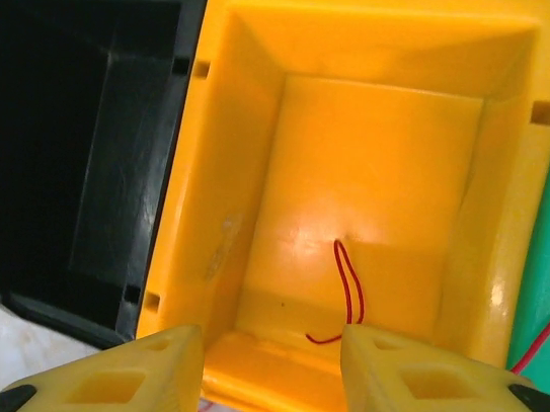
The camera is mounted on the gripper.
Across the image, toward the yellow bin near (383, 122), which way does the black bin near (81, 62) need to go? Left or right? Right.
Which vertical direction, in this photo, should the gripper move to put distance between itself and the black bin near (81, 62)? Down.
